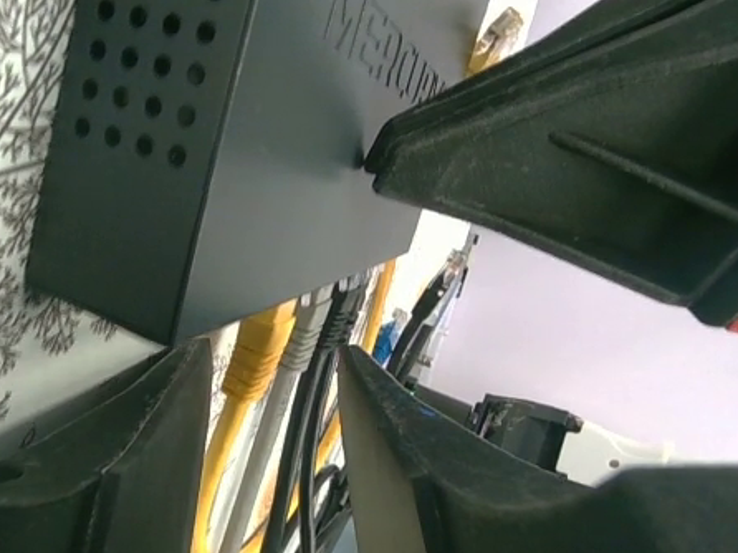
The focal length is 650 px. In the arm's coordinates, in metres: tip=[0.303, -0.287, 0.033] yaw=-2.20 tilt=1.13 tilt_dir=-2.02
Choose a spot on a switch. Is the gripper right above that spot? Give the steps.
Switch: at (257, 73)
Spot straight below the gripper: (207, 333)
Offset right in the image ≈ -0.018 m (as if seen from straight overhead; perspective puts the point's pixel right of the landing spot)
Offset up in the image ≈ 0.076 m
Image right, in the arm's axes = (cos(yaw), sin(yaw)) = (cos(-2.20), sin(-2.20)) = (-0.589, -0.808)
Image up, in the arm's axes = (-sin(yaw), cos(yaw)) = (0.808, -0.589)
Move = offset right × image right + offset up × image up = -0.018 × (-0.589, -0.808) + 0.076 × (0.808, -0.589) = (0.072, -0.030) m
Target = tip + move = (0.303, -0.287) + (0.072, -0.030) = (0.375, -0.317) m
Length of the move = √(0.072² + (-0.030)²) = 0.078 m
Lined up (within 0.02 m)? 0.078 ≥ 0.02, so no
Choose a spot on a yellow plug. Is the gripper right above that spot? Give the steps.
Yellow plug: at (249, 355)
Spot straight below the gripper: (207, 333)
Offset right in the image ≈ 0.008 m
Offset up in the image ≈ -0.013 m
Image right, in the arm's axes = (cos(yaw), sin(yaw)) = (cos(-2.20), sin(-2.20)) = (-0.589, -0.808)
Image up, in the arm's axes = (-sin(yaw), cos(yaw)) = (0.808, -0.589)
Move = offset right × image right + offset up × image up = 0.008 × (-0.589, -0.808) + (-0.013) × (0.808, -0.589) = (-0.015, 0.001) m
Target = tip + move = (0.303, -0.287) + (-0.015, 0.001) = (0.288, -0.286) m
Length of the move = √((-0.015)² + 0.001²) = 0.015 m
Lined up (within 0.02 m)? 0.015 < 0.02, so yes
